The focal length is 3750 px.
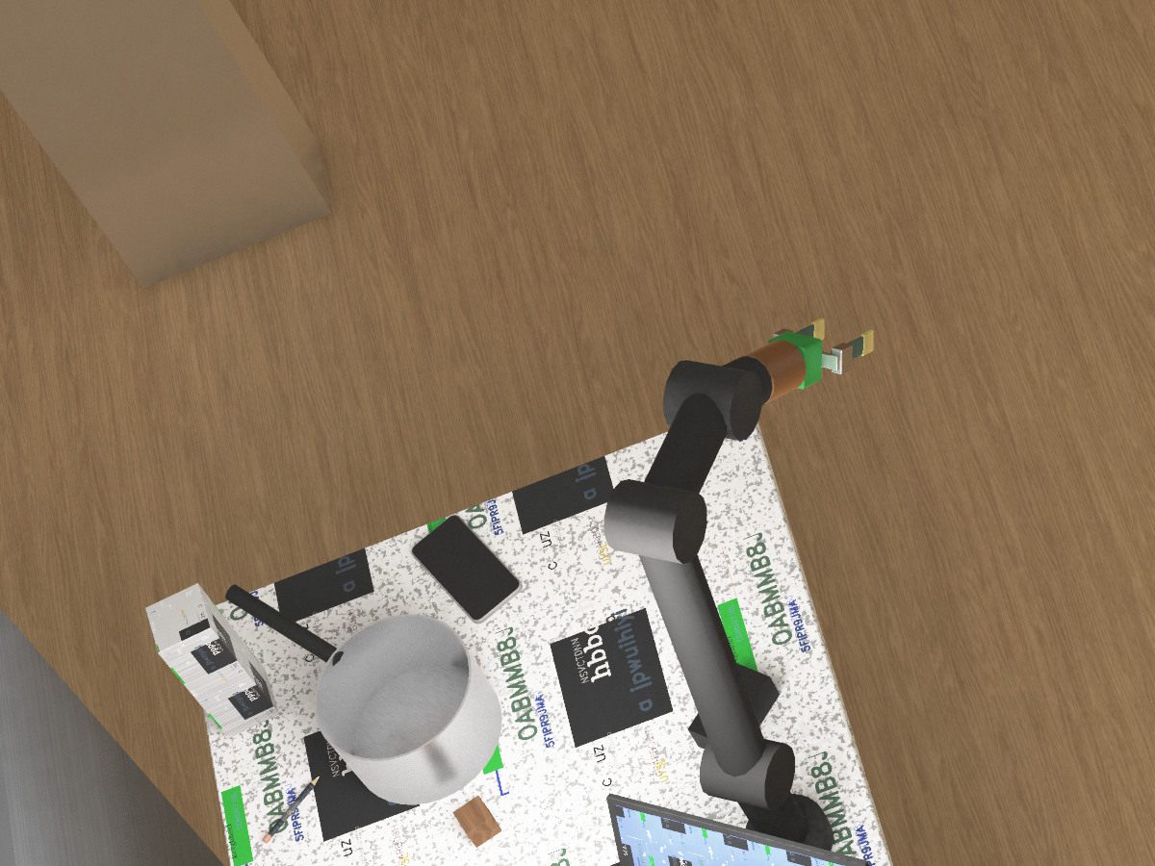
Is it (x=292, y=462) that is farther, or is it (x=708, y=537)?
(x=292, y=462)

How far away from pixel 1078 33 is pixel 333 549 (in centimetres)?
135.7

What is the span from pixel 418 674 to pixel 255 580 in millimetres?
1029

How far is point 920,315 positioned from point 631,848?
1.462m

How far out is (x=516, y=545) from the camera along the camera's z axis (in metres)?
4.647

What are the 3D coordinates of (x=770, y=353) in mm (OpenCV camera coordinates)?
(208, -86, 4044)

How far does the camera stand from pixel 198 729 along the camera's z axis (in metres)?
5.448

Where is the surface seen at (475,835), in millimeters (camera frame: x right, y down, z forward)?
(-119, 472, 4400)

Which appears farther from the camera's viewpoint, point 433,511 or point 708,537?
point 433,511

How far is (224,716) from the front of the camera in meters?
4.592

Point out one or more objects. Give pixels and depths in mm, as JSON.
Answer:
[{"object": "box", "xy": [212, 660], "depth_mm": 4505}, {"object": "pencil", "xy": [290, 810], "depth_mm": 4527}]

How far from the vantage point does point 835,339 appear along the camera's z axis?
5.459m

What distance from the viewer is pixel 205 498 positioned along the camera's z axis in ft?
18.661

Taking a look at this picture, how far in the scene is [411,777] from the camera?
14.514 feet

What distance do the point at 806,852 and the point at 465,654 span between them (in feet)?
2.071

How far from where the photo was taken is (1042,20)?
566.6 centimetres

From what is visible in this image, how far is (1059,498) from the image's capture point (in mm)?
5177
